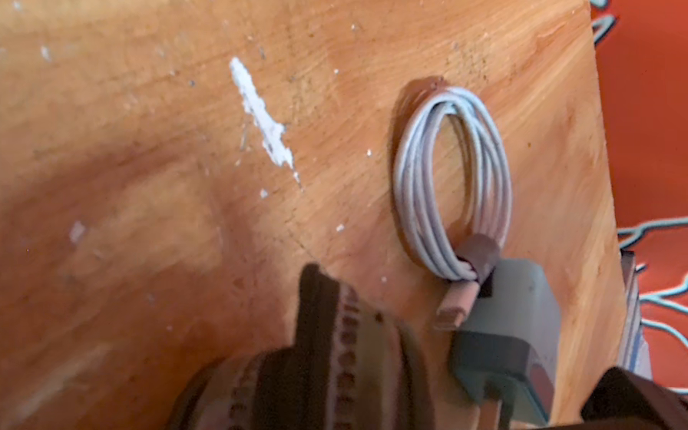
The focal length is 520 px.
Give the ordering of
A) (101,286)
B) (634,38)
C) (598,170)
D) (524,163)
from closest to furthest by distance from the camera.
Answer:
1. (101,286)
2. (524,163)
3. (598,170)
4. (634,38)

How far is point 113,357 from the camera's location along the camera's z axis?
3.23 inches

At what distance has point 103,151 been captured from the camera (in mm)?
80

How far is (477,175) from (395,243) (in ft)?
0.200

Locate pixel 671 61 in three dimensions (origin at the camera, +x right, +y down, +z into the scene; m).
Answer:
(0.278, -0.126, 0.478)

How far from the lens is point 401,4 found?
16.1 centimetres

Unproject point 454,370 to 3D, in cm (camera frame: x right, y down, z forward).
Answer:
(3.7, 4.9, 18.7)

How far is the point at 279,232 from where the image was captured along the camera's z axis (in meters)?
0.115

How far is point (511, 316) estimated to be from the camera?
0.613ft

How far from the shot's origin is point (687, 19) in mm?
460

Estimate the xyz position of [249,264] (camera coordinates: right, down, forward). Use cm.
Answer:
(-2.0, 0.9, 10.8)

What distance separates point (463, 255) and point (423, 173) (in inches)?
1.38

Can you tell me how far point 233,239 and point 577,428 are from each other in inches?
3.68

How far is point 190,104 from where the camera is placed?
0.094 m

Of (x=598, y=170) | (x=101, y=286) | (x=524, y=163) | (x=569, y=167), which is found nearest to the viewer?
(x=101, y=286)

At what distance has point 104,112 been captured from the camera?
8.0 cm

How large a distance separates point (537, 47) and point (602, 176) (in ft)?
0.544

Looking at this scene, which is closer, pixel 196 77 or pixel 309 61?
pixel 196 77

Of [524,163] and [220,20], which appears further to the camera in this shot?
[524,163]

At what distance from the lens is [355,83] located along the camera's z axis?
13.9cm

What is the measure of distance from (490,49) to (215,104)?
0.156 metres

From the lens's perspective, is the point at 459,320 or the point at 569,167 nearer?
the point at 459,320

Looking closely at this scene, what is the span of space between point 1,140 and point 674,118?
550 mm
